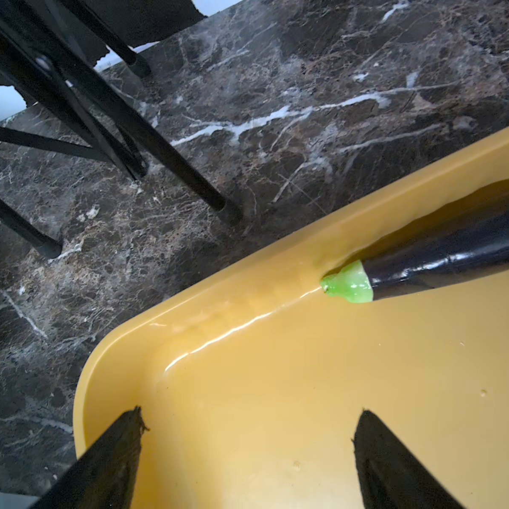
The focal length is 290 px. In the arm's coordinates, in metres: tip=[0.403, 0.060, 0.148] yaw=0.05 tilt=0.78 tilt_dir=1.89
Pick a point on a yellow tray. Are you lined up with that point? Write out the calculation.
Yellow tray: pixel (282, 396)
Where the gripper would land if it went straight down: (290, 382)
Error right in the image ~ -0.005 m
Error up in the image ~ -0.010 m
Image right, in the arm's axes = (cos(yaw), sin(yaw)) = (cos(0.05), sin(0.05)) = (0.999, 0.050)
Image up, in the arm's axes = (-sin(yaw), cos(yaw)) = (-0.050, 0.999)
Move = error right * image right + error up * image up = -0.005 * (0.999, 0.050) + (-0.010) * (-0.050, 0.999) = (-0.004, -0.010) m
New position = tip + move = (0.403, 0.060) + (-0.004, -0.010) = (0.399, 0.050) m
Distance to move = sqrt((-0.004)**2 + (-0.010)**2) = 0.011 m
Lined up (within 0.02 m)? 0.011 < 0.02, so yes
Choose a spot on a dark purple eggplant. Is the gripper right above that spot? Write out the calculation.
Dark purple eggplant: pixel (466, 244)
Where the gripper would land if it went straight down: (290, 382)
Error right in the image ~ 0.116 m
Error up in the image ~ 0.081 m
Image right, in the arm's axes = (cos(yaw), sin(yaw)) = (cos(0.05), sin(0.05)) = (0.999, 0.050)
Image up, in the arm's axes = (-sin(yaw), cos(yaw)) = (-0.050, 0.999)
Move = error right * image right + error up * image up = 0.116 * (0.999, 0.050) + 0.081 * (-0.050, 0.999) = (0.112, 0.087) m
New position = tip + move = (0.403, 0.060) + (0.112, 0.087) = (0.515, 0.147) m
Distance to move = sqrt(0.112**2 + 0.087**2) = 0.142 m
Lined up (within 0.02 m)? 0.142 >= 0.02, so no
